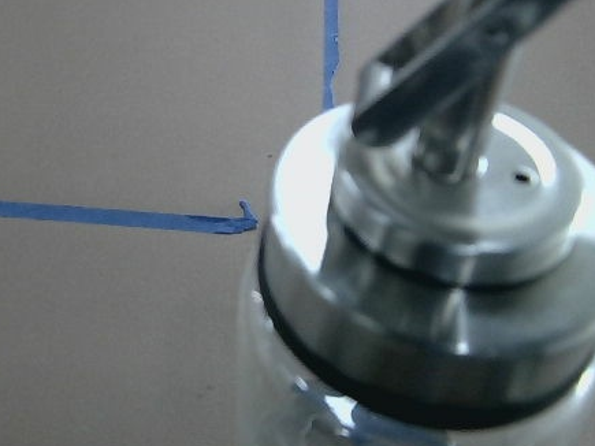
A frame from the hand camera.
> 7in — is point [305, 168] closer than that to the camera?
yes
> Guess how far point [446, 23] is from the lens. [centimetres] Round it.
7cm
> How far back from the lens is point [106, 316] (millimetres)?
264mm
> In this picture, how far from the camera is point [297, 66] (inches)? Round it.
16in
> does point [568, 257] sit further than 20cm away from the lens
no
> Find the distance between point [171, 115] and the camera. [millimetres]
355mm
